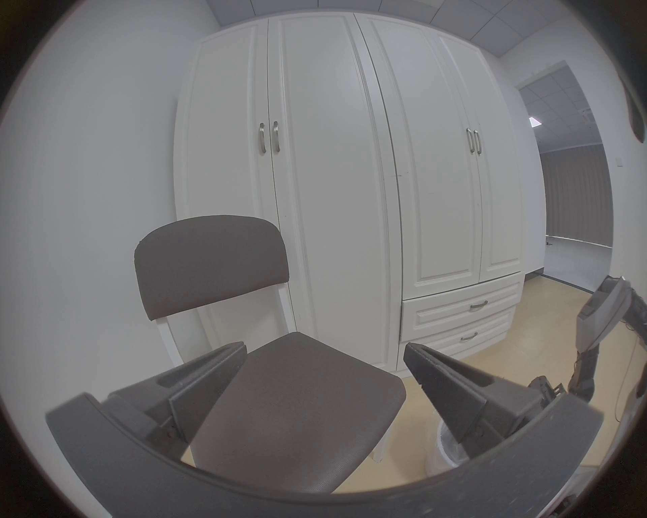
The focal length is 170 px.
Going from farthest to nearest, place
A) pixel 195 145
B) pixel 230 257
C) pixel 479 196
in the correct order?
pixel 479 196 > pixel 195 145 > pixel 230 257

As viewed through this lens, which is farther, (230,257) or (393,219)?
(393,219)

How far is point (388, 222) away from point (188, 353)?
1097 mm

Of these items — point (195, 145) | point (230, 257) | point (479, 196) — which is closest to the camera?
point (230, 257)

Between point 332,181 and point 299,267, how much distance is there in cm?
29.7

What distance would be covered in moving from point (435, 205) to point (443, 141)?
10.21 inches

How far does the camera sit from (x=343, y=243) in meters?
0.564

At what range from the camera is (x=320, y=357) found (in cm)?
39.4

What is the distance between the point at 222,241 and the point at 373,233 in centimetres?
44.7

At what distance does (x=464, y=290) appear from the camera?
599 millimetres

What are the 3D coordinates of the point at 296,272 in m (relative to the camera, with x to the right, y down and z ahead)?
(-0.087, 0.044, 0.580)

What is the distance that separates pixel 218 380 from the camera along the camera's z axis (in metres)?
0.064

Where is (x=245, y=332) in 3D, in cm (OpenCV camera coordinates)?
(-29.8, 27.9, 61.4)

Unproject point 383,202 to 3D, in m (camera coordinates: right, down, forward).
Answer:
(0.200, -0.189, 0.539)

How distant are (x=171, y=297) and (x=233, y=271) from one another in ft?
0.516

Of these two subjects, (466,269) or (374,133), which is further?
(466,269)

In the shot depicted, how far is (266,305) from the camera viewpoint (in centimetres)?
59.3

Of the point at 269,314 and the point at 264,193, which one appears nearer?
the point at 264,193

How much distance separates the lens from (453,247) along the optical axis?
0.578 meters

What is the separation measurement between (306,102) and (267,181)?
1.005ft

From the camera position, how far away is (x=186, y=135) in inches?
18.04

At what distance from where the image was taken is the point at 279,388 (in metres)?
0.303

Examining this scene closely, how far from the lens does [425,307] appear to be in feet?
1.992
